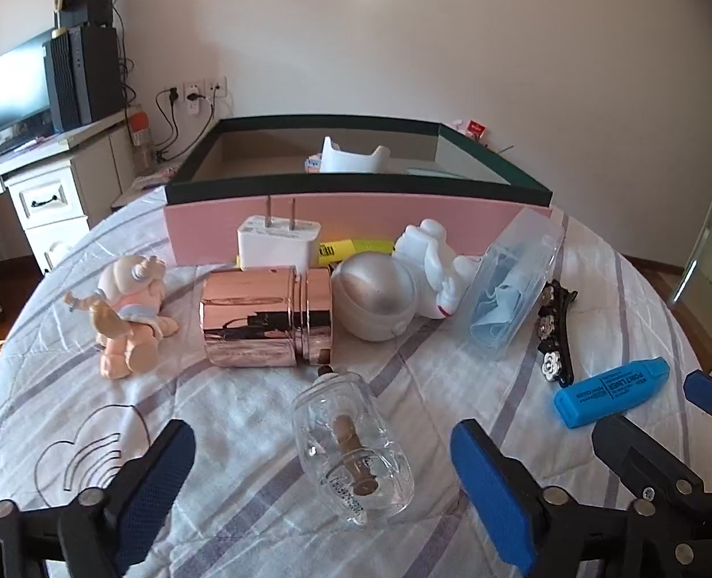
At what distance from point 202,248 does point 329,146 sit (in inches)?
5.12

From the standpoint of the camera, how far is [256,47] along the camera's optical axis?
107.6 centimetres

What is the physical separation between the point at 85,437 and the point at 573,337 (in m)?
0.272

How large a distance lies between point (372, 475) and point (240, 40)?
56.97 inches

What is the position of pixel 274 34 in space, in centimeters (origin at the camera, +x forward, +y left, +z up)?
(105.6, 27.4, 97.6)

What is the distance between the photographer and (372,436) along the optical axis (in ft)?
0.366

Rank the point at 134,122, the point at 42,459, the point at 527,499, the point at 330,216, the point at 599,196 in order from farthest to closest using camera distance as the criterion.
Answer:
the point at 599,196 → the point at 134,122 → the point at 330,216 → the point at 42,459 → the point at 527,499

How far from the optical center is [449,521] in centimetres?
10.4

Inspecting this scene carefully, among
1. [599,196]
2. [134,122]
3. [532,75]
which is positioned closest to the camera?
[134,122]

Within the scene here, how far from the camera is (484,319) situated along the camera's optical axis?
170 millimetres

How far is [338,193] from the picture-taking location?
21.4 centimetres

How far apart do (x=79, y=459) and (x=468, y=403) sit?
0.575ft

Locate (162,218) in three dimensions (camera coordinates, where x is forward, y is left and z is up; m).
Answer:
(0.268, 0.165, 0.065)

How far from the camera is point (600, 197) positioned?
5.464 feet

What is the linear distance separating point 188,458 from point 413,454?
0.084m

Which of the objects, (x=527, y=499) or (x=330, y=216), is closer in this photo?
(x=527, y=499)

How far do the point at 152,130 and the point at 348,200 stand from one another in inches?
54.06

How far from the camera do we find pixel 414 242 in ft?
0.567

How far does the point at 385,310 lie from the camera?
0.162 m

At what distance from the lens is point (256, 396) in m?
0.142

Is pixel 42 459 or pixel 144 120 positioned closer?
pixel 42 459

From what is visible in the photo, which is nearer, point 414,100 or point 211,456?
point 211,456

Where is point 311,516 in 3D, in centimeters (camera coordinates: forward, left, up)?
(10.2, 1.4, -7.7)
